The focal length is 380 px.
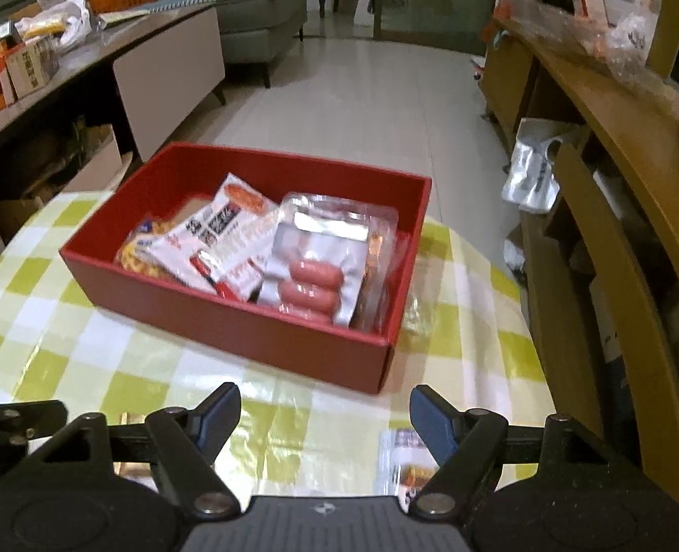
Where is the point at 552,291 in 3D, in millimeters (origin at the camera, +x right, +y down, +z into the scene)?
(328, 18, 516)

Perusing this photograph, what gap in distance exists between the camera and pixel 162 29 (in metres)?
0.71

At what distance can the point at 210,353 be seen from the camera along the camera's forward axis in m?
0.28

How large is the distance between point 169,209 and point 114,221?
0.08 metres

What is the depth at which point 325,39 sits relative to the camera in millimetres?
1922

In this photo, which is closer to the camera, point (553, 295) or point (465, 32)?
point (553, 295)

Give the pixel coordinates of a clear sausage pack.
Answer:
(321, 268)

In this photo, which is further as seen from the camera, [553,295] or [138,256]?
[553,295]

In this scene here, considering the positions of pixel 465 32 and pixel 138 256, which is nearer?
pixel 138 256

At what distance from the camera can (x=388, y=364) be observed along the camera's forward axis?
229 mm

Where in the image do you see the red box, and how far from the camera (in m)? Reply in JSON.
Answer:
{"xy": [240, 324], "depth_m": 0.238}

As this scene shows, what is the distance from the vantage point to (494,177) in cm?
94.6

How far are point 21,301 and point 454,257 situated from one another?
46.8 centimetres

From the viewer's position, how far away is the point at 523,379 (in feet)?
0.95

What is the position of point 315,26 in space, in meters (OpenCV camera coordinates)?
(-0.144, -1.749, 2.218)

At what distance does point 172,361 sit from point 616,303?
1.402ft

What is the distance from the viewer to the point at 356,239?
0.27 metres

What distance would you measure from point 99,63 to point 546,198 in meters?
0.89

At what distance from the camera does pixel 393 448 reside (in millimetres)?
219
